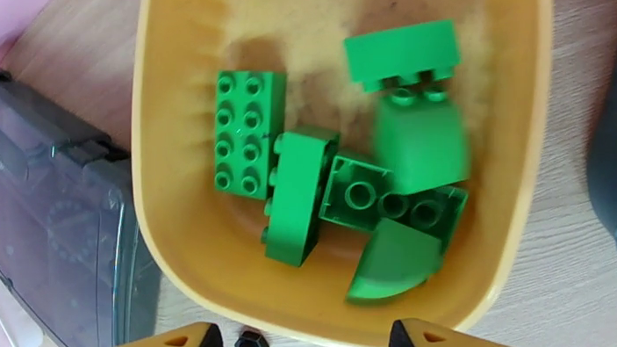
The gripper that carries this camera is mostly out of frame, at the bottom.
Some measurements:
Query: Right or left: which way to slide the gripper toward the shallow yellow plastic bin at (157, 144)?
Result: Left.
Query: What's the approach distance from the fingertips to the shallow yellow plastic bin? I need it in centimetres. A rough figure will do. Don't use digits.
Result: Nine centimetres.
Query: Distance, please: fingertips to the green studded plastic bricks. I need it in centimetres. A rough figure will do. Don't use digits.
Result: Eight centimetres.
